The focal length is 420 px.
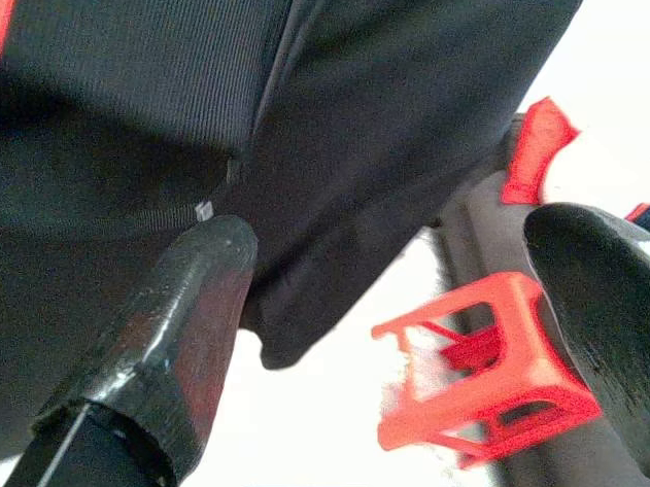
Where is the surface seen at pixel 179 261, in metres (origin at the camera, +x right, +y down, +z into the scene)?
(-0.025, 0.003, 0.071)

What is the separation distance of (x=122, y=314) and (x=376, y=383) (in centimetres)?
98.5

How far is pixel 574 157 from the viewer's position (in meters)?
1.145

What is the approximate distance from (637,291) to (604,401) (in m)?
0.026

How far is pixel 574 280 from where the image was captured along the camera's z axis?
0.083m

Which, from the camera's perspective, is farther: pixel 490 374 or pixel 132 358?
pixel 490 374

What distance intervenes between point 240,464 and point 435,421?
0.394 m

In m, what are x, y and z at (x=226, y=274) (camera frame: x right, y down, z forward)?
(-0.018, 0.006, 0.077)

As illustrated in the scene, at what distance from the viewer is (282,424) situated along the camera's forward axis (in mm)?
818

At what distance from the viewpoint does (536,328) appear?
819 millimetres

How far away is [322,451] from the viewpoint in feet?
2.752

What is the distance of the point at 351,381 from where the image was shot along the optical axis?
0.948 meters

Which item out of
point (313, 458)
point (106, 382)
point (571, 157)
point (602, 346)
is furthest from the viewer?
point (571, 157)

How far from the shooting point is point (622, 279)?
69mm

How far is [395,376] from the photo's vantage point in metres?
1.027

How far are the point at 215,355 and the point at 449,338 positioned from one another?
108.8cm

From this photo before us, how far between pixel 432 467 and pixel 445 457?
0.054 metres

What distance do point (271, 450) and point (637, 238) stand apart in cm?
82.7

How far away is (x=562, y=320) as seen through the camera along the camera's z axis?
9.1cm

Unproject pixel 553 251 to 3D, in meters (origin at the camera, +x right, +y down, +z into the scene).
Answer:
(0.050, 0.002, 0.090)

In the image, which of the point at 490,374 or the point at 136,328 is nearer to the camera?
the point at 136,328

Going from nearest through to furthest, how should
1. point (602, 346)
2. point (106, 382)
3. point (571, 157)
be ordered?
point (106, 382) → point (602, 346) → point (571, 157)

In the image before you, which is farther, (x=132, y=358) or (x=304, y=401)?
(x=304, y=401)
